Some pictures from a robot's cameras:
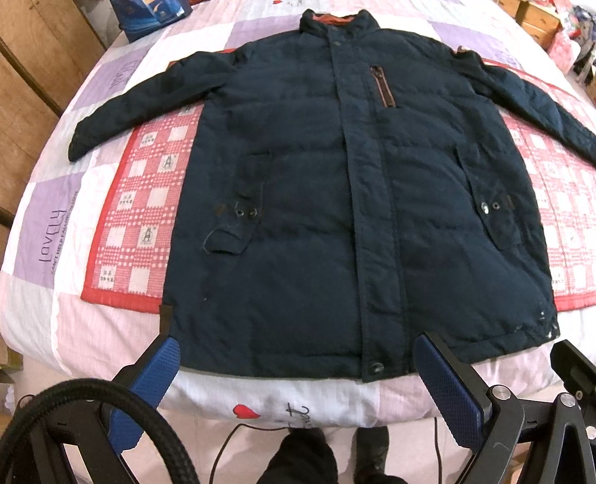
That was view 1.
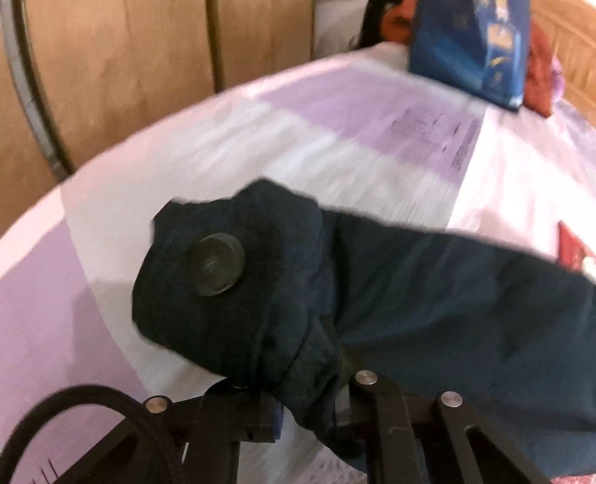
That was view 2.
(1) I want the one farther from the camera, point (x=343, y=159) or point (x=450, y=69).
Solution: Point (x=450, y=69), it's more distant.
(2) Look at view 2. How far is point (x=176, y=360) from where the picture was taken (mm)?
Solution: 123 mm.
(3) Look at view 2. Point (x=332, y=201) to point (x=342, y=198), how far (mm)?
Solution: ~8 mm
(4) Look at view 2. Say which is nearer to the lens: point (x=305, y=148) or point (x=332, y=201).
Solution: Point (x=332, y=201) is in front.
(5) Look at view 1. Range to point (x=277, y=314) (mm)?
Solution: Estimated at 297 mm.
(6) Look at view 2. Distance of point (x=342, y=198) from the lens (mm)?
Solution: It's about 172 mm away.
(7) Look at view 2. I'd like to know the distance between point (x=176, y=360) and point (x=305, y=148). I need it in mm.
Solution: roughly 203 mm
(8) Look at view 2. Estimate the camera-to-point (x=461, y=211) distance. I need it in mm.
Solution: 169 mm or so.
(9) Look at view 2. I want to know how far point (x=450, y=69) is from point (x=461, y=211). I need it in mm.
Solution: ~402 mm
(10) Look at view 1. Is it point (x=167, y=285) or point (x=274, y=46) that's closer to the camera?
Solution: Point (x=167, y=285), I think.
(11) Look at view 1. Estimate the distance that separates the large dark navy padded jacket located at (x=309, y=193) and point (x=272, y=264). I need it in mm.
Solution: They're about 108 mm apart.
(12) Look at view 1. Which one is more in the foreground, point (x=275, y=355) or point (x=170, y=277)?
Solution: Point (x=275, y=355), by the look of it.
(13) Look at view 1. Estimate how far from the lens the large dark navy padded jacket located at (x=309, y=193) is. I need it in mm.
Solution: 326 mm from the camera.
